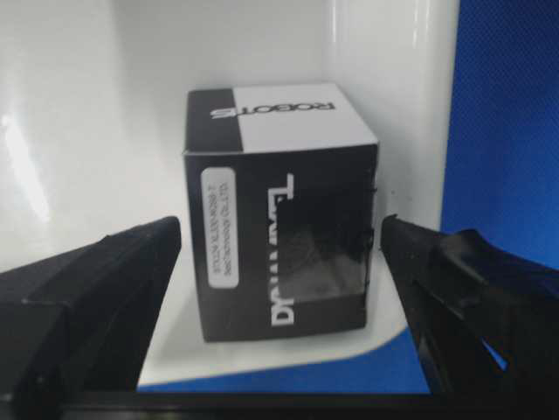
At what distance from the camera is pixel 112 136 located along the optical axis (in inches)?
7.10

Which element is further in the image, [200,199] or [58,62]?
[58,62]

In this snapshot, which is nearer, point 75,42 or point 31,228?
point 75,42

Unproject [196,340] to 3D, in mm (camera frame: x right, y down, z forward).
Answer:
(-26, 40, 184)

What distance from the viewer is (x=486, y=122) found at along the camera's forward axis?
7.83 inches

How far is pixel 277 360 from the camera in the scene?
0.597 feet

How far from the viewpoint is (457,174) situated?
0.207 meters

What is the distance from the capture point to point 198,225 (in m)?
0.141

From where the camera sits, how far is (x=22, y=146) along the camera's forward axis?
0.179 m

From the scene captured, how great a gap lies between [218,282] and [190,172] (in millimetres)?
31

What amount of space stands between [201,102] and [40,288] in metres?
0.087

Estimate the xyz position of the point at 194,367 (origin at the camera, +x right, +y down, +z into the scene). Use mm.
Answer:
(-26, 47, 180)

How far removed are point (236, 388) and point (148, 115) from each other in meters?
0.126

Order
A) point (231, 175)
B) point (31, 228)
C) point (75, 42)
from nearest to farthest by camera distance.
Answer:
point (231, 175), point (75, 42), point (31, 228)

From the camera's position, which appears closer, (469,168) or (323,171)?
(323,171)

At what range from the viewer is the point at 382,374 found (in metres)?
0.247

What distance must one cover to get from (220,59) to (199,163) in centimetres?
5.4

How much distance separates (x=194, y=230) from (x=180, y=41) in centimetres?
6.4

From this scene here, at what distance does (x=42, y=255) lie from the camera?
196 millimetres

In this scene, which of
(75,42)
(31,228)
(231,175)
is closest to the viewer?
(231,175)

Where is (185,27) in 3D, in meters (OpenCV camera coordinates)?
(-0.027, -0.057, 0.169)

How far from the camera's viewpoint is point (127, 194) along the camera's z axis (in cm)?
19.0
